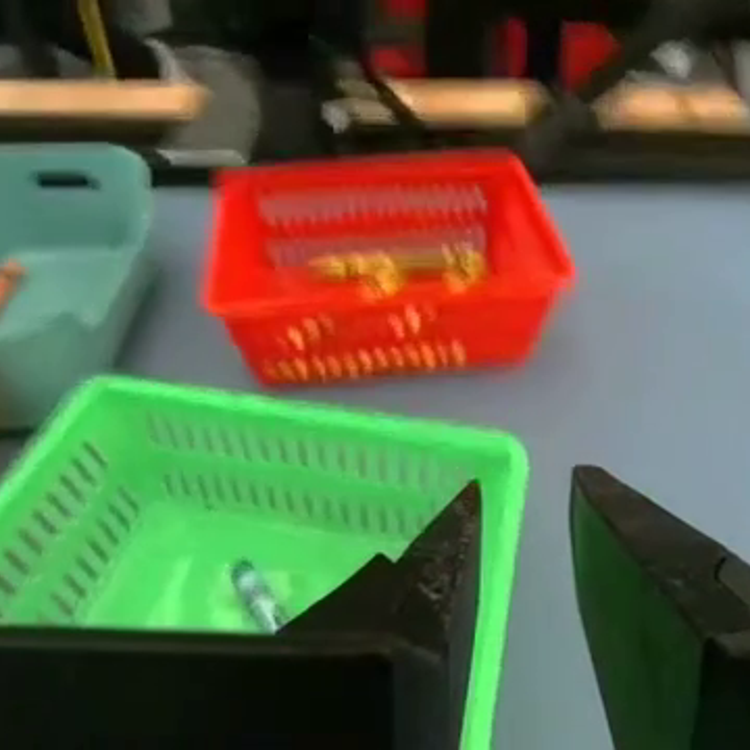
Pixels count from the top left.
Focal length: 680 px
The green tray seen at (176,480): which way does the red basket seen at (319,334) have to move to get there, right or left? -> left
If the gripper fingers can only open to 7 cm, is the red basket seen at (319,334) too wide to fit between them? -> yes
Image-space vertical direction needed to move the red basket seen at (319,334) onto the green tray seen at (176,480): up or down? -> down
